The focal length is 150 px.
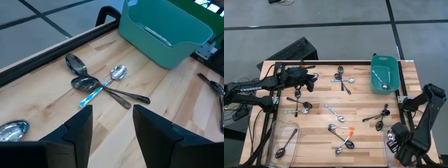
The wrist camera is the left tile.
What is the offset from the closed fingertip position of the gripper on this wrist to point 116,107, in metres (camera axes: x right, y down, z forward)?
(0.009, 0.036, 0.245)

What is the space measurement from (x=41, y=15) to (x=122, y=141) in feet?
6.78

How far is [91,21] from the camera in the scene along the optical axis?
213.3 centimetres

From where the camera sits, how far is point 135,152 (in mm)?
305

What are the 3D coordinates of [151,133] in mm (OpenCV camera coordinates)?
(20, 26, 78)

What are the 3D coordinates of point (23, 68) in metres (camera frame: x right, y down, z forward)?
(-0.200, -0.036, 0.326)

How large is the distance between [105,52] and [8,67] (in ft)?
0.87

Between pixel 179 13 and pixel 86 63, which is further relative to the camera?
pixel 179 13

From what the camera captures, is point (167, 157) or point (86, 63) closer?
point (167, 157)

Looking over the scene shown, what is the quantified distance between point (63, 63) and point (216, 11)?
1784 millimetres

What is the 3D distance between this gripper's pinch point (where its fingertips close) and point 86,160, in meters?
0.04

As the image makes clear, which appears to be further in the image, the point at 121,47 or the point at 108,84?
the point at 121,47

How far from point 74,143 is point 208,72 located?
630 mm

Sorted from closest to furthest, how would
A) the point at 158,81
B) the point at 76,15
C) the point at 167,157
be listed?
the point at 167,157 → the point at 158,81 → the point at 76,15

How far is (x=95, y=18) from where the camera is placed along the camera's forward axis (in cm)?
222.5

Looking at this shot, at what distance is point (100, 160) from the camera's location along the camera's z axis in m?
0.27

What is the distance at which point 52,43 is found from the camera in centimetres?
160.7

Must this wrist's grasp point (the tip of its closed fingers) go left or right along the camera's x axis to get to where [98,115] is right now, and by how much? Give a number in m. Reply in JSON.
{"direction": "left", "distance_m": 0.031}

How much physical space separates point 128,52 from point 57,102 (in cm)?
29.1

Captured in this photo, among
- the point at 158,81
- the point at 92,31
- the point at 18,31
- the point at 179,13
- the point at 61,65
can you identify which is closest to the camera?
the point at 61,65

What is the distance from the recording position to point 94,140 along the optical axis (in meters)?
0.29

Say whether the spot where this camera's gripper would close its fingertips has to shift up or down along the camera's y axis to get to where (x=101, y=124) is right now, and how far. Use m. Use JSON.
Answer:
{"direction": "down", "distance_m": 0.064}

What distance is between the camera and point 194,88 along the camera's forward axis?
49.2cm

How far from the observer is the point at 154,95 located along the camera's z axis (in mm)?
419

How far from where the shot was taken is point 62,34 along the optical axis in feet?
5.79

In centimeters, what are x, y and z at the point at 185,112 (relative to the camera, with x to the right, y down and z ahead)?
(19.3, 7.6, 41.4)

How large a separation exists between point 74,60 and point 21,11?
1.96 metres
